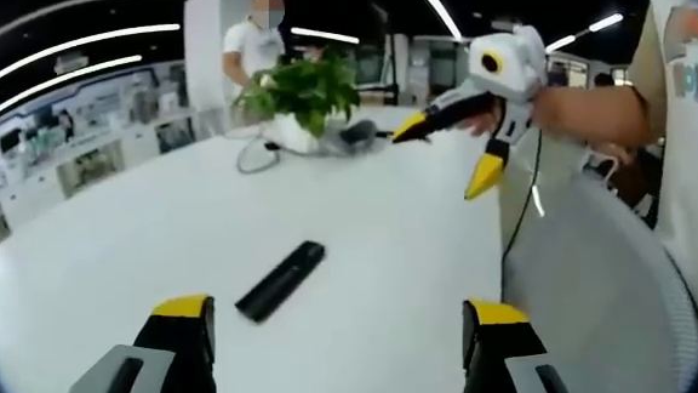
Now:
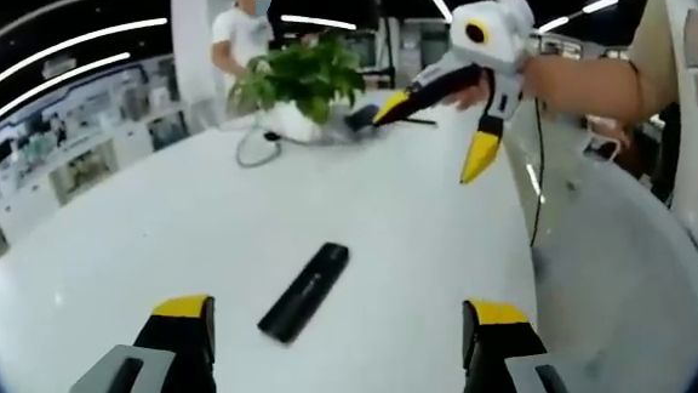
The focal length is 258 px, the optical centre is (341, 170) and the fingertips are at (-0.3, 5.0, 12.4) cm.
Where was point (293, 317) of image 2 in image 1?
[269, 301]
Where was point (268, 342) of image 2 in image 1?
[244, 322]
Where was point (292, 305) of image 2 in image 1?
[269, 290]
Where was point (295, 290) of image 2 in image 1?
[272, 278]
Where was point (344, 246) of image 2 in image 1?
[321, 245]
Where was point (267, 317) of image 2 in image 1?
[245, 298]
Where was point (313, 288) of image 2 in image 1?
[289, 277]
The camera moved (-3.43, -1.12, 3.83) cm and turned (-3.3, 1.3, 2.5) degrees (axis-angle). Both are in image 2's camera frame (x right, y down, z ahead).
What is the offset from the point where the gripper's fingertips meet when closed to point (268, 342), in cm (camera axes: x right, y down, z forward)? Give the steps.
In image 1: (244, 322)
Lens distortion: too large to triangulate
Depth ≈ 21.0 cm
Right of the camera ≈ -7.4 cm
Down from the camera ≈ 17.3 cm
From the fingertips = (right, down, depth) - fingertips = (-7.4, 17.3, 21.0) - (-0.3, 5.0, 12.4) = (-7.1, 12.3, 8.6) cm
Would the fingertips close on that exact spot? no
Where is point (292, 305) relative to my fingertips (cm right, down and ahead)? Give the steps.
In image 1: (269, 290)
Lens distortion: significant, but it mostly cancels in the depth
Corrected for the turn = (269, 290) rotated by (3.3, -1.3, -2.5) degrees = (269, 276)
Disparity in y = 276 - 305 = -29 px
Pixels from centre = 276 - 170 = 106 px
Depth = (focal length × move down - pixels from centre × move ahead) / disparity = (258 × (-1.12) - 106 × 3.83) / (-29) = (-288.96 - 405.98) / (-29) = -694.94 / (-29) = 24.0 cm
Right of the camera ≈ -5.1 cm
Down from the camera ≈ 14.1 cm
From the fingertips = (right, down, depth) - fingertips = (-5.1, 14.1, 24.0) - (-0.3, 5.0, 12.4) = (-4.8, 9.1, 11.6) cm
Would the fingertips close on that exact spot? no
